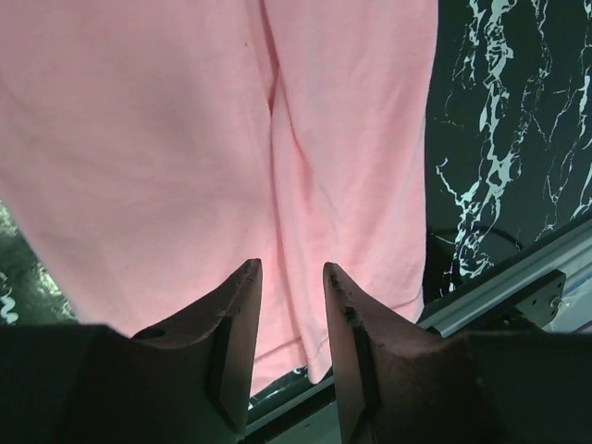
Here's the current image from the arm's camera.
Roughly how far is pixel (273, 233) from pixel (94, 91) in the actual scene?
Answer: 0.103 m
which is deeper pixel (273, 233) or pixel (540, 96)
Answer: pixel (540, 96)
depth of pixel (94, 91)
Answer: 0.138 m
